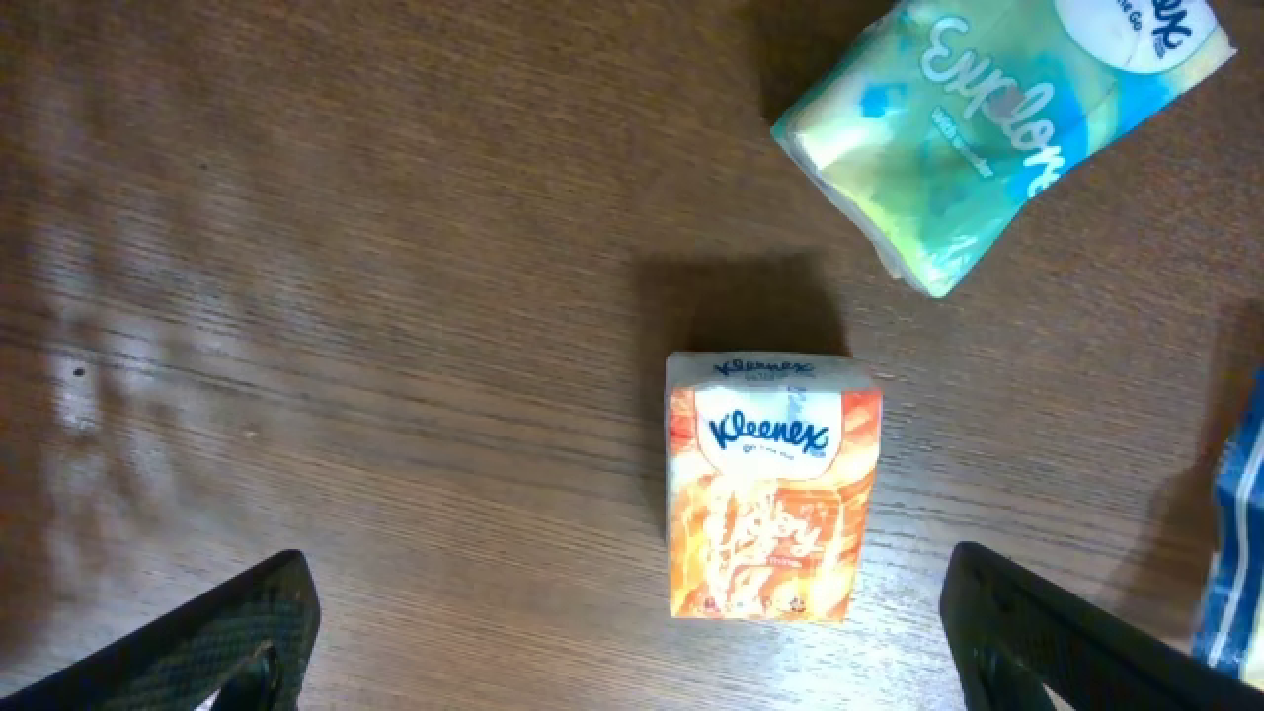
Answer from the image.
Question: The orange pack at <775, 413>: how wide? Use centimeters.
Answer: 5.1 cm

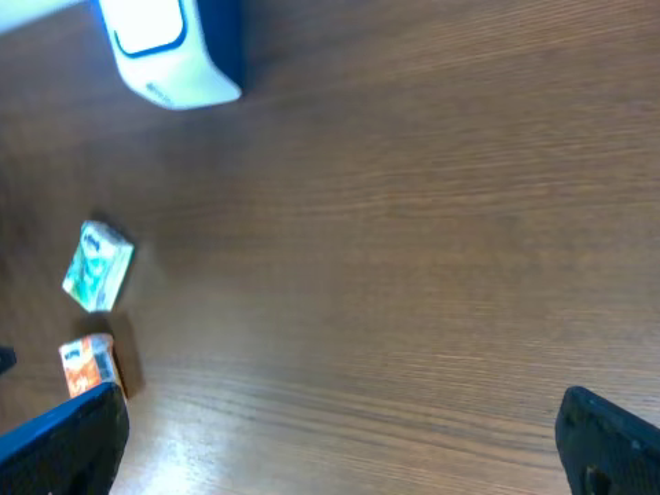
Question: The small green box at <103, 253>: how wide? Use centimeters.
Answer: 5.3 cm

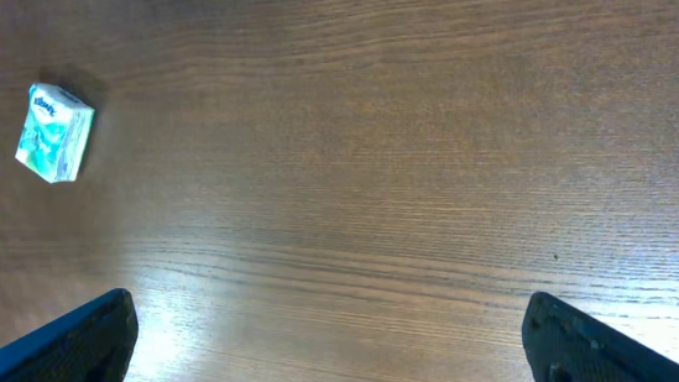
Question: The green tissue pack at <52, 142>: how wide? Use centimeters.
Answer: 5.5 cm

